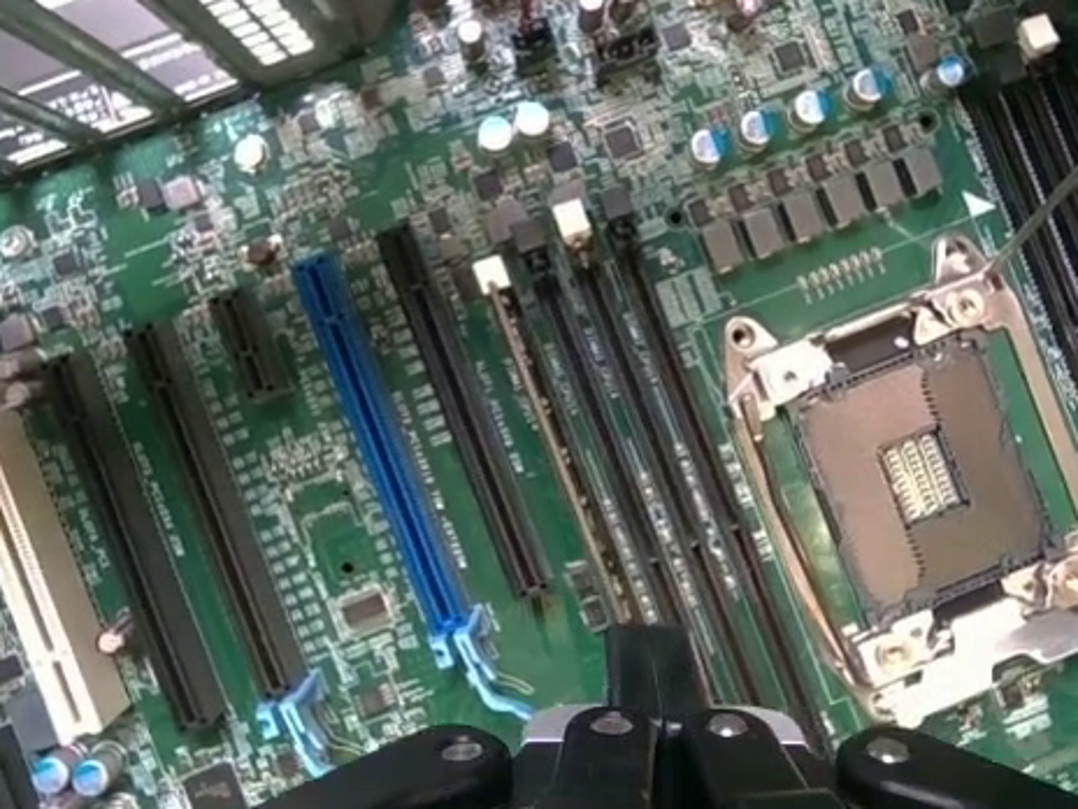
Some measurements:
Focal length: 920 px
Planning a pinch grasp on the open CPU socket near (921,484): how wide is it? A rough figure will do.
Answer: About 78 millimetres.
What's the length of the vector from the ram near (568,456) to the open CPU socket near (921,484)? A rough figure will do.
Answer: About 87 millimetres.
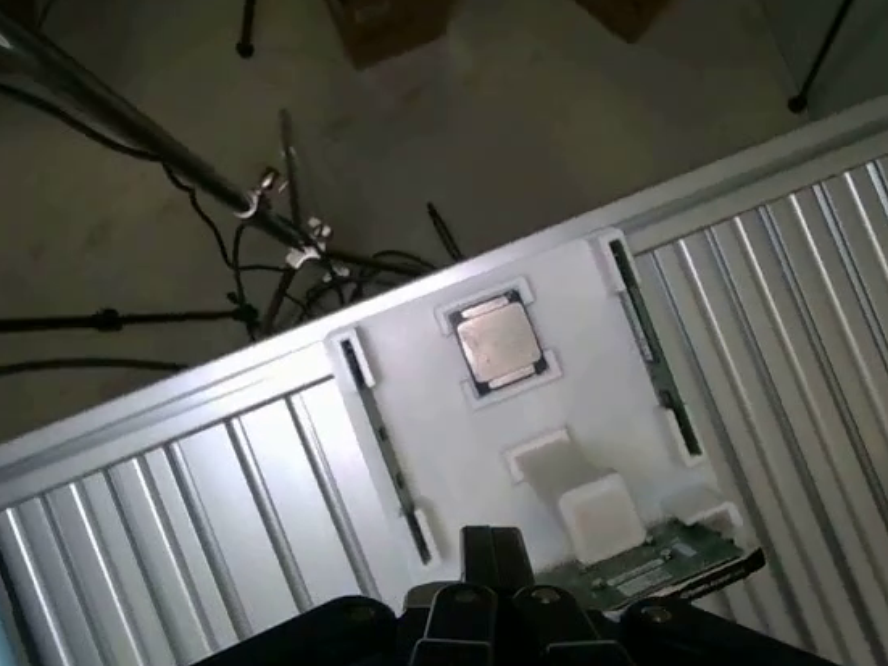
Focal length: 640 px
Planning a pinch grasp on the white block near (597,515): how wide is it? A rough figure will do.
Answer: About 26 millimetres.
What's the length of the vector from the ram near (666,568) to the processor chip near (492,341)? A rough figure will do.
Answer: About 151 millimetres.
